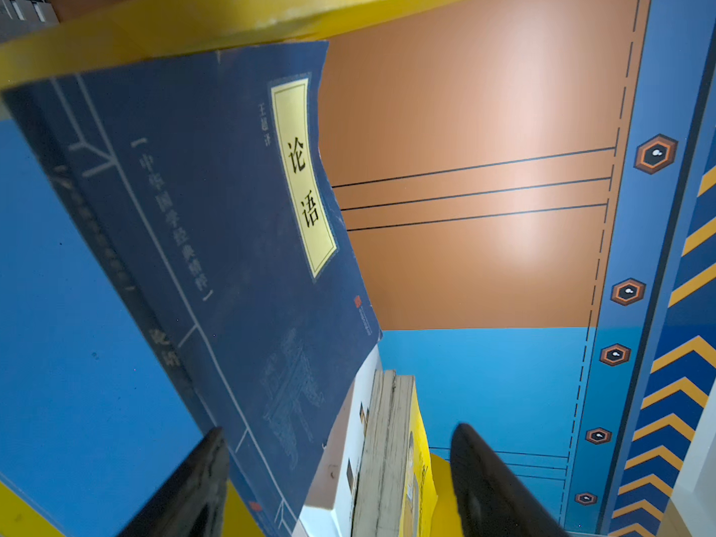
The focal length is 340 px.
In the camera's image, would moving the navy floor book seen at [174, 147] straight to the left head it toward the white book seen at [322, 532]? no
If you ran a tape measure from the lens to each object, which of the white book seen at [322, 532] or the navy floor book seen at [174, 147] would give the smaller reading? the navy floor book
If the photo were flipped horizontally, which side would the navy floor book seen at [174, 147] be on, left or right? right
